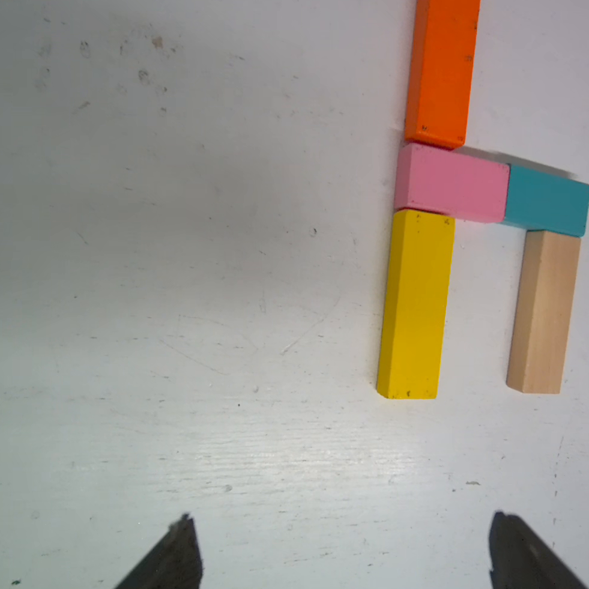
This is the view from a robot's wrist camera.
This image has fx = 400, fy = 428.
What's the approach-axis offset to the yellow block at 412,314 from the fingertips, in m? About 0.117 m.
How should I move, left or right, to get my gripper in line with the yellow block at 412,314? Right.
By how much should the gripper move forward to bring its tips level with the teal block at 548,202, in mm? About 162 mm.
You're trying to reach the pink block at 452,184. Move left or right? Right.
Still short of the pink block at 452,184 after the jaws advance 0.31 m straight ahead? No.
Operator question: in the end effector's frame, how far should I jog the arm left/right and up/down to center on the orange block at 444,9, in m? Right by 0.044 m, then up by 0.121 m.
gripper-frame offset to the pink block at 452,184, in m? Right by 0.049 m, then up by 0.049 m, then forward by 0.143 m.
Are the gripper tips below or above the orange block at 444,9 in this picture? Below.
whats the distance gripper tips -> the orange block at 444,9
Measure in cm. About 21.3 cm.
